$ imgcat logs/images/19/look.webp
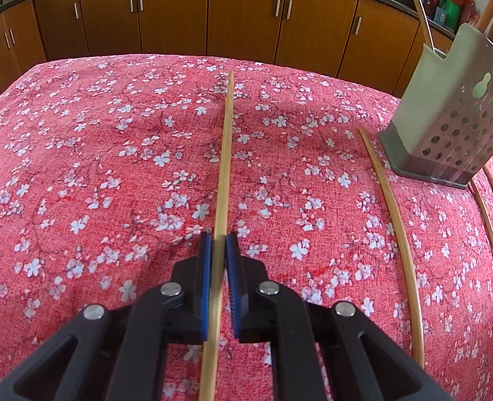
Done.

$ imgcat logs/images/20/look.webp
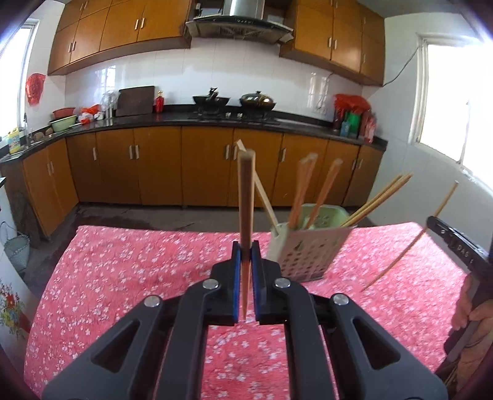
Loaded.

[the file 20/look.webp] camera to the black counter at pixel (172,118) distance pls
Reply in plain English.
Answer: 127.5 cm from the camera.
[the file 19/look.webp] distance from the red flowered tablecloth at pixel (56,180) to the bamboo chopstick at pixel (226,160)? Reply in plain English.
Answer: ~11.8 cm
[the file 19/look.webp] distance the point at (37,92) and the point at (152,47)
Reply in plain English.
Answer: Close to 119.8 cm.
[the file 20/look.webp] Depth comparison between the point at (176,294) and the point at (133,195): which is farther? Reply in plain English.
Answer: The farther one is the point at (133,195).
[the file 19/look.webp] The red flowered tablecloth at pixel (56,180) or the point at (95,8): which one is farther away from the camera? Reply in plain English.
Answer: The point at (95,8) sits farther back.
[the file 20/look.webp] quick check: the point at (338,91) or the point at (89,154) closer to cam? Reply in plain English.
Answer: The point at (89,154) is nearer.
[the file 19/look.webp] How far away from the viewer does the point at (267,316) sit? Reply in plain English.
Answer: 7.0 cm, roughly.
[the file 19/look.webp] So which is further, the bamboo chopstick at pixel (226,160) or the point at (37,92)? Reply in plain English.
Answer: The point at (37,92).
